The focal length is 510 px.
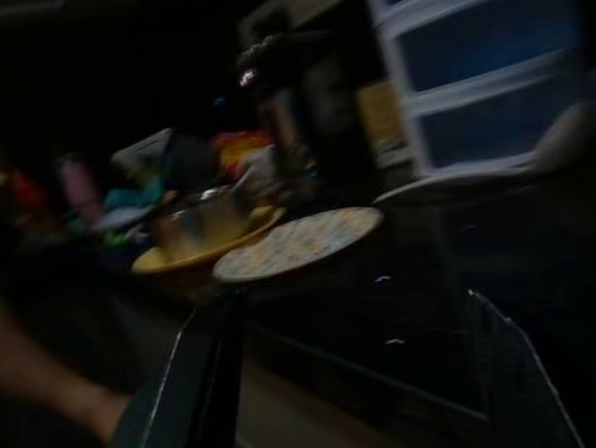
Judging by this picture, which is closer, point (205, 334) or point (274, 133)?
point (205, 334)

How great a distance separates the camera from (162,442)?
0.216ft

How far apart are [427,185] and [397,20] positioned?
7.70 inches

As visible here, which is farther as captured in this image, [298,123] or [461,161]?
[298,123]

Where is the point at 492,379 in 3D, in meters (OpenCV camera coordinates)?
(0.037, 0.030, 0.095)

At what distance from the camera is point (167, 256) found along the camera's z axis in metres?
0.660

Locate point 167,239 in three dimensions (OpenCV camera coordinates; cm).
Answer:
(-16.5, 1.9, 64.5)

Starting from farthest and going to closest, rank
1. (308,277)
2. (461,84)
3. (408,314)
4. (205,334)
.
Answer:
1. (461,84)
2. (308,277)
3. (408,314)
4. (205,334)

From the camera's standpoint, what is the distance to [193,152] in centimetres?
107.7

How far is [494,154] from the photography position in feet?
1.881

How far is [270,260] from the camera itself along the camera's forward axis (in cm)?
49.9

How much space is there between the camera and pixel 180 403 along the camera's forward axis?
0.234 feet

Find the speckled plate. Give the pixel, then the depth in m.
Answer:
(298, 246), 0.512 m

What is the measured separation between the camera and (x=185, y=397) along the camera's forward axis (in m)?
0.072

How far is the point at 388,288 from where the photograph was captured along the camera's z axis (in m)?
0.344

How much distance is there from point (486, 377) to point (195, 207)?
1.811ft

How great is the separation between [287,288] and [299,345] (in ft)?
0.334

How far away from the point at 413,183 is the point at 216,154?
1.899ft
